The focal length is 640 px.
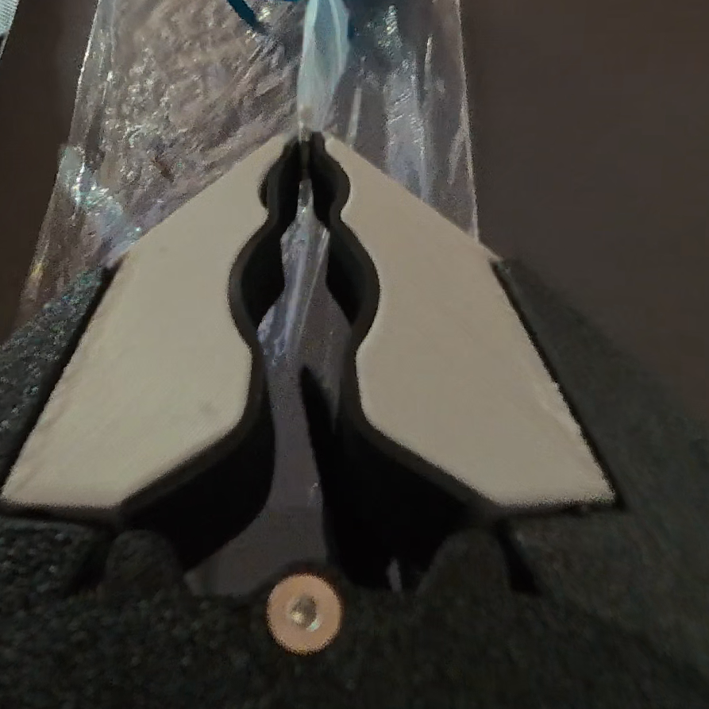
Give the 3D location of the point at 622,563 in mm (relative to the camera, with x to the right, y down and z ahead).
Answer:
(24, 17, 67)

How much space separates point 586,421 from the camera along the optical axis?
7.7 cm

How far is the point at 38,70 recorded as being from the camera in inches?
11.23

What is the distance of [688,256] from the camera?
15.9 cm

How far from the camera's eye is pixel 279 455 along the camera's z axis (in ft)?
0.62

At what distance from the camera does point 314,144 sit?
0.12m

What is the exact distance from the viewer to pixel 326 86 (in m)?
0.15

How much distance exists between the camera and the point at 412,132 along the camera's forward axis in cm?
19.6

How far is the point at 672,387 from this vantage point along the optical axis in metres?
0.16

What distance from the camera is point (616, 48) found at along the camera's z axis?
0.577 ft
